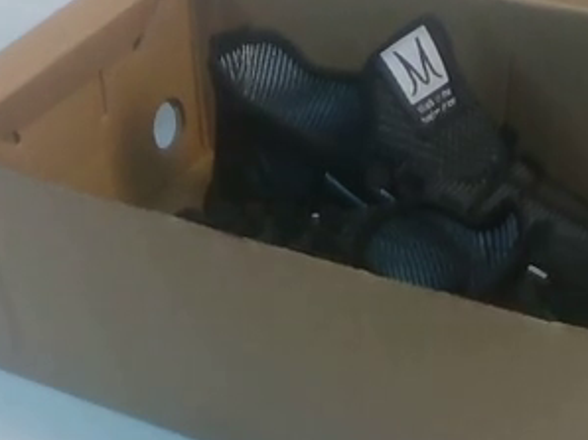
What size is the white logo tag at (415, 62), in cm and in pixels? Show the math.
Physical span: about 2.8 cm
Endpoints: (400, 37), (433, 91)
Apparent span = sqrt((433 - 400)^2 + (91 - 37)^2) = 63 px
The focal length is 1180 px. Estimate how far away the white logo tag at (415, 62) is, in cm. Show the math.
Depth = focal length * physical span / apparent span = 1180 * 2.8 / 63 = 52.4 cm
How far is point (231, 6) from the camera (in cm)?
62.7
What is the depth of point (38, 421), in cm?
52.6
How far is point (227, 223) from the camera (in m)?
0.558
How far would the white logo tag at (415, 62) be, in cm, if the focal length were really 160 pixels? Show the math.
Depth = focal length * physical span / apparent span = 160 * 2.8 / 63 = 7.1 cm
